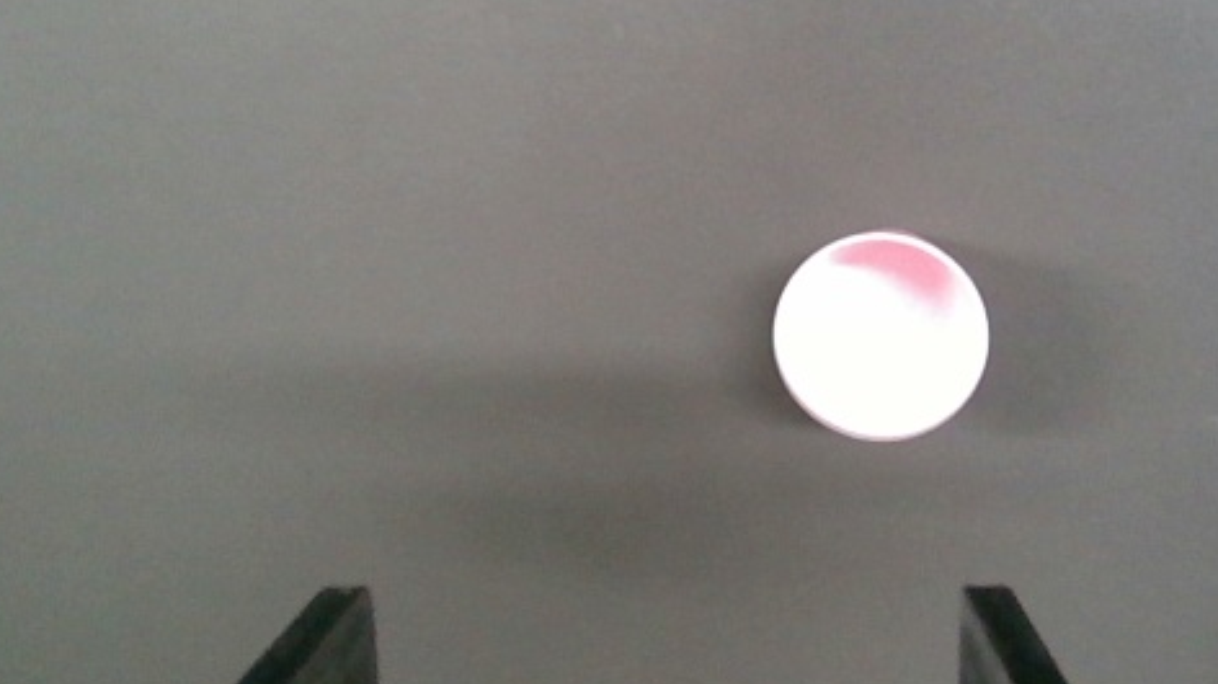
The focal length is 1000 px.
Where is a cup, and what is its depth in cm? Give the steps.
Location: (883, 342)
Endpoints: (772, 338), (989, 338)
Apparent span = 989 - 772 = 217 px
Real span ≈ 8.1 cm
Distance = focal length · real span / apparent span = 1000 · 8.1 / 217 = 37.3 cm
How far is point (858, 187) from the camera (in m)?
0.43
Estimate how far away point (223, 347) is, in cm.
49.3
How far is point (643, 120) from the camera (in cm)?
43.9
